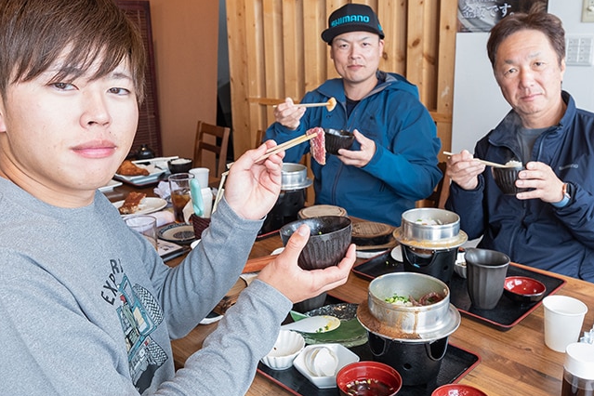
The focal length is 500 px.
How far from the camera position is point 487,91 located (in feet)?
8.79

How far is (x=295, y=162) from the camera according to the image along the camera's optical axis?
101 inches

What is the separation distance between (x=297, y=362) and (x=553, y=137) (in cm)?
123

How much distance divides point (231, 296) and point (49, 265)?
656mm

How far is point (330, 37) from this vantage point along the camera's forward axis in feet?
7.29

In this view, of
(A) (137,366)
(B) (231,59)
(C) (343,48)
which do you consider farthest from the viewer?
(B) (231,59)

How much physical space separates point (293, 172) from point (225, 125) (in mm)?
3036

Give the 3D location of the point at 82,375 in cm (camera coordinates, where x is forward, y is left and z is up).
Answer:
(69, 28, -23)

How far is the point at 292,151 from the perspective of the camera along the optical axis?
2407mm

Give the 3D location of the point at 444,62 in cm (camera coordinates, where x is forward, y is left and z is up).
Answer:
(284, -86, 79)

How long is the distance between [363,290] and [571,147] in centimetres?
93

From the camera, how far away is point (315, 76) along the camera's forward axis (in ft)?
11.8

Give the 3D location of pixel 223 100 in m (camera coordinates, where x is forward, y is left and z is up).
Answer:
(4.61, 0.67, 0.89)

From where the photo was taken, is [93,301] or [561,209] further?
[561,209]

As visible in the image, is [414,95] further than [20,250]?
Yes

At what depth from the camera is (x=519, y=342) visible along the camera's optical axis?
109 cm

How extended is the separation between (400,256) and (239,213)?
1.97 ft

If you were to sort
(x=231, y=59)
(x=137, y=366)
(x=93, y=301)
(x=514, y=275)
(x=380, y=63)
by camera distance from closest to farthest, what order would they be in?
1. (x=93, y=301)
2. (x=137, y=366)
3. (x=514, y=275)
4. (x=380, y=63)
5. (x=231, y=59)

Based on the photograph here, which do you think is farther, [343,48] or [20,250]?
[343,48]

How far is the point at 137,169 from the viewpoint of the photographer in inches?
106

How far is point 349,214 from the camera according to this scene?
7.22ft

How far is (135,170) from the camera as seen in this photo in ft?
8.76

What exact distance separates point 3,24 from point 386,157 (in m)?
1.44
